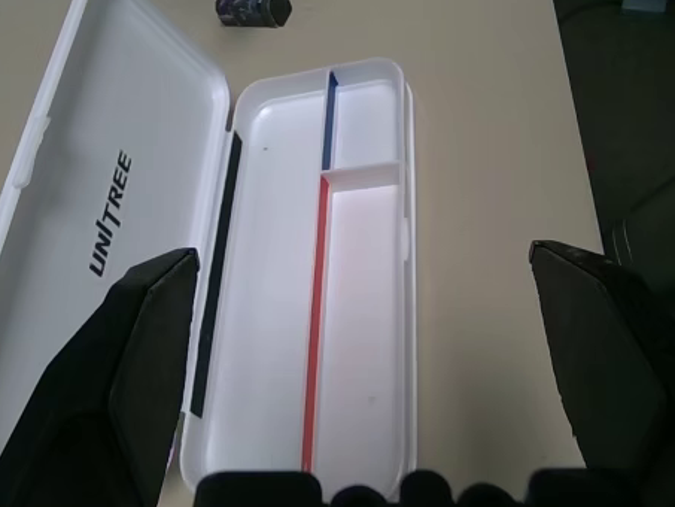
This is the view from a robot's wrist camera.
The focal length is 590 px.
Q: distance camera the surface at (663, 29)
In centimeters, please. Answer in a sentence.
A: I'd estimate 109.5 cm.
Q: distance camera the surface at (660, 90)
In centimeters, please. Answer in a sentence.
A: I'd estimate 104.4 cm.
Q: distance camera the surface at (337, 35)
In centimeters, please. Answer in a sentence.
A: I'd estimate 31.6 cm.
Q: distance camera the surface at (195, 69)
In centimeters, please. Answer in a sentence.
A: I'd estimate 28.1 cm.
